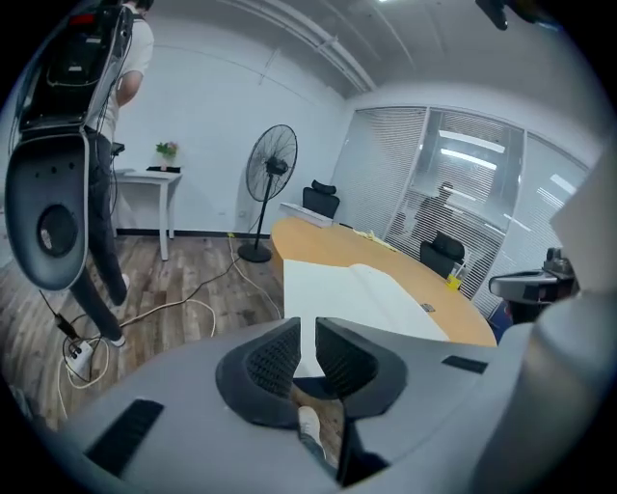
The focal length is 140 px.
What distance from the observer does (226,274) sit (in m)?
1.20

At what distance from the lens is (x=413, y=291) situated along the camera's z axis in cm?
33.8

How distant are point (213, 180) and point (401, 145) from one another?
2206 millimetres

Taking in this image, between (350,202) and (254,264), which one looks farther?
(350,202)

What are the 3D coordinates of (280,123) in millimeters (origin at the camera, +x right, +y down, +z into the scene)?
(-364, -1551, 1490)

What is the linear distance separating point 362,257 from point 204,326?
95.9cm

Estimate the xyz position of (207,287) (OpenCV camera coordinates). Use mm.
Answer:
(-798, 325, 988)

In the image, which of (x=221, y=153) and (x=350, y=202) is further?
(x=350, y=202)

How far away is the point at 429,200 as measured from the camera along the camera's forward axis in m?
1.16

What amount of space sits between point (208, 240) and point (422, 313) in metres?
2.01

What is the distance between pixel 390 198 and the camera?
145.1 cm

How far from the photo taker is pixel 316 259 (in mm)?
339

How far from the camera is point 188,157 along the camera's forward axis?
1142mm

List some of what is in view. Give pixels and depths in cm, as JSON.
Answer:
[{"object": "notebook", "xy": [357, 294], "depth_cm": 21.8}]

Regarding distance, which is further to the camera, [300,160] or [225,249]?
[300,160]

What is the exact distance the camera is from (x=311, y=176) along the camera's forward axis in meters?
2.07

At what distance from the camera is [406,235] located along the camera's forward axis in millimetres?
1348

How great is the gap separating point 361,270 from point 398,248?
1.38 metres
